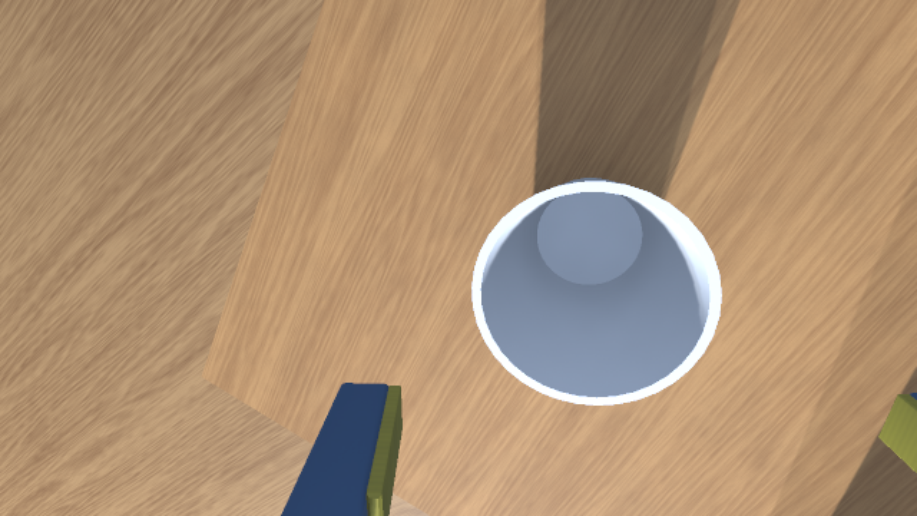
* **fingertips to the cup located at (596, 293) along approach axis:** 11.6 cm
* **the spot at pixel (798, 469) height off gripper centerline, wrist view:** 11.7 cm down
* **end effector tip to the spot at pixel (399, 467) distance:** 22.5 cm
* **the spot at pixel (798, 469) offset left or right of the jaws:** 12.2 cm right
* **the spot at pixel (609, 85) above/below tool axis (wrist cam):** 5.0 cm up
